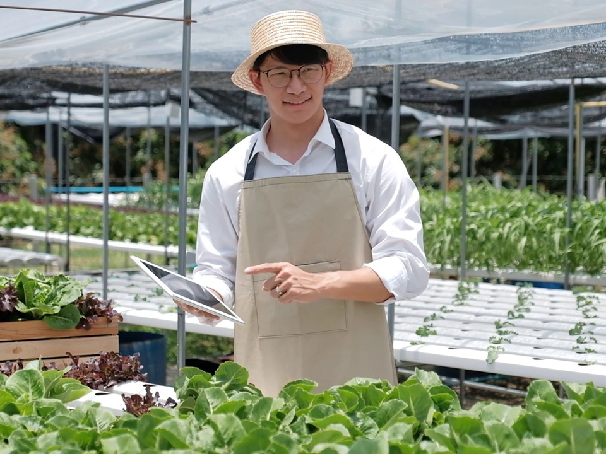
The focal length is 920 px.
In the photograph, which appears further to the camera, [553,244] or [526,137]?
[526,137]

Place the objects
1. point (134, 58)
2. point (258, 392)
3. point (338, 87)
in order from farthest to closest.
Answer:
1. point (338, 87)
2. point (134, 58)
3. point (258, 392)

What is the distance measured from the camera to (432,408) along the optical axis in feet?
5.70

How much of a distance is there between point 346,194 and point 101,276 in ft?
15.6

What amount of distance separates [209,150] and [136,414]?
2395 cm

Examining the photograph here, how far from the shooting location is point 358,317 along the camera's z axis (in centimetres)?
248

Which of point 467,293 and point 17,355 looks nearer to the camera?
point 17,355

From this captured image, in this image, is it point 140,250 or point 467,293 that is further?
point 140,250

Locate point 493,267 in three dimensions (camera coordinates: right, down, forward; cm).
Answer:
(158, 34, 770)

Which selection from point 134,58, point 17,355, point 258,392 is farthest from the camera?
point 134,58

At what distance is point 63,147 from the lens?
23818mm

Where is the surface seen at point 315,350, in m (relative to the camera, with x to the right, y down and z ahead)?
(0.03, 0.33, 2.48)

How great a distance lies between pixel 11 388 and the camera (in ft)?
6.59

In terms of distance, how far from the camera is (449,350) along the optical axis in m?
4.04

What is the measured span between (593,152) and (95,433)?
80.2 ft

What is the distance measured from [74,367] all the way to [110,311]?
0.93ft

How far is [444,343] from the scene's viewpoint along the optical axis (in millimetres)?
4226

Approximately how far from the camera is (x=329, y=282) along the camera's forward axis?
2.22m

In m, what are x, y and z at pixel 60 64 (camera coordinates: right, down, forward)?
(-1.27, -0.85, 4.76)

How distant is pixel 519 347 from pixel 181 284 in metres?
2.33

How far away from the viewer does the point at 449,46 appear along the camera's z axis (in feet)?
12.8

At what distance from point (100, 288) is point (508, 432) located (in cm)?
510

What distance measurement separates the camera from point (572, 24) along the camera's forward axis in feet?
10.5
